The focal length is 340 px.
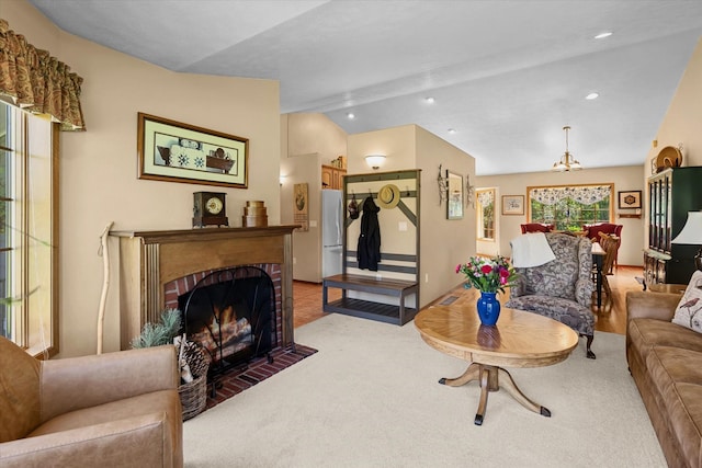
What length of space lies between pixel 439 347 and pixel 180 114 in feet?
8.66

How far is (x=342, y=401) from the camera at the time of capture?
2.28 meters

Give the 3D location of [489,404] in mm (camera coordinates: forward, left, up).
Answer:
(2227, -901, -1111)

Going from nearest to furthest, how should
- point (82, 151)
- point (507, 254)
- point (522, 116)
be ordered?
point (82, 151)
point (522, 116)
point (507, 254)

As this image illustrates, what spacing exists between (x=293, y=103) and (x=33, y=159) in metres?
2.88

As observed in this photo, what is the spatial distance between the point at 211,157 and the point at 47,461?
7.78 ft

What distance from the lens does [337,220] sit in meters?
6.71

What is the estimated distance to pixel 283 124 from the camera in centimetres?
706

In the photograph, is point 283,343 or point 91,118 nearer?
point 91,118

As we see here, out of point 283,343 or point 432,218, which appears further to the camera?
point 432,218

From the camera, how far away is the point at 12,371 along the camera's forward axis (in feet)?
4.44

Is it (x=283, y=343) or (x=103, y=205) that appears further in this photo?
(x=283, y=343)

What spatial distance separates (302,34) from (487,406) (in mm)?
2908

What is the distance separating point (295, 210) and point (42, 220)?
4794 millimetres

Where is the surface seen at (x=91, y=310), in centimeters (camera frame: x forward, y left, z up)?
(230, 174, -52)

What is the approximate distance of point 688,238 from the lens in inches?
108

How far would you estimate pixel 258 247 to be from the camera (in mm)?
3008

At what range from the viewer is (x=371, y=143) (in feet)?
15.8

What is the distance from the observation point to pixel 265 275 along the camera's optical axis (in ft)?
10.3

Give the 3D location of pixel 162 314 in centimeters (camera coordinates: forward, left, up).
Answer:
(231, 127, -54)

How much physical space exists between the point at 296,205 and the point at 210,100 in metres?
3.83

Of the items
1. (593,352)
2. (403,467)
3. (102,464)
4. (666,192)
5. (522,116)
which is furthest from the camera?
(522,116)

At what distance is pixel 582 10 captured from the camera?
261cm
